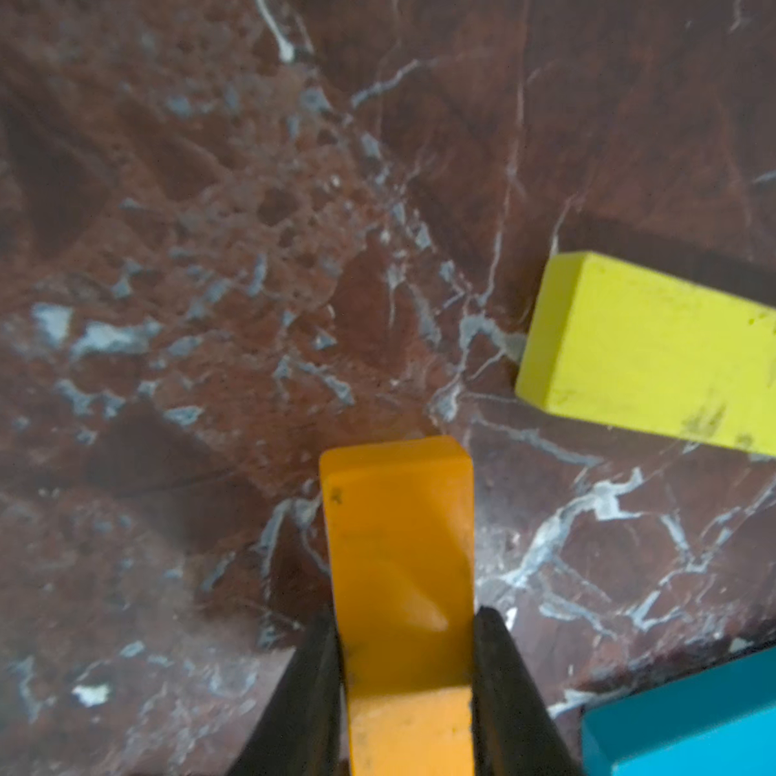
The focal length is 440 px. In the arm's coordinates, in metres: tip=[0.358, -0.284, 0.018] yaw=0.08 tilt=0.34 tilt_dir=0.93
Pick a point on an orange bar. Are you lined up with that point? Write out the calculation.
Orange bar: at (399, 551)
Spot straight below the gripper: (408, 631)
Error right in the picture: about -0.003 m
Error up in the picture: about 0.023 m
Picture right, in the arm's axes = (cos(yaw), sin(yaw)) = (cos(0.08), sin(0.08)) = (0.997, 0.080)
Picture up, in the arm's axes = (-sin(yaw), cos(yaw)) = (-0.080, 0.997)
Move = error right * picture right + error up * picture up = -0.003 * (0.997, 0.080) + 0.023 * (-0.080, 0.997) = (-0.005, 0.023) m
Target = tip + move = (0.358, -0.284) + (-0.005, 0.023) = (0.353, -0.261) m
Distance to move = sqrt((-0.005)^2 + 0.023^2) = 0.024 m
Lined up (within 0.02 m)? 0.024 >= 0.02, so no
